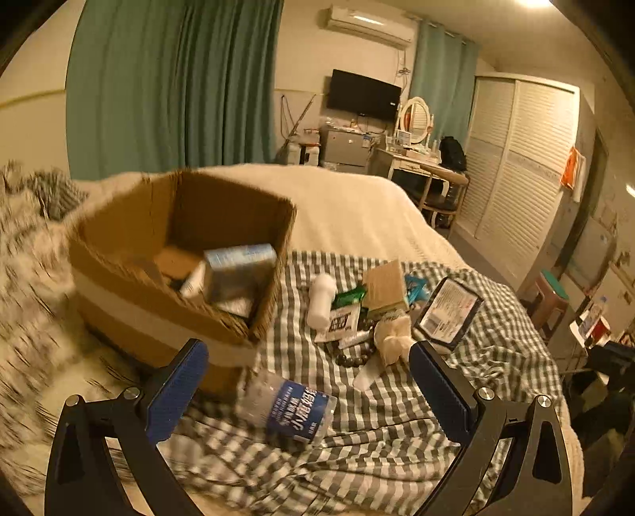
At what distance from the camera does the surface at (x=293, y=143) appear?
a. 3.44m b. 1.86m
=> b
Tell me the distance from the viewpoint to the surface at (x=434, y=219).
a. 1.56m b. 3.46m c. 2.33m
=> c
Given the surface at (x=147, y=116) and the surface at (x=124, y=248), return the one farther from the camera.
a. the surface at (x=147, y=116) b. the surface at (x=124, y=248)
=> a
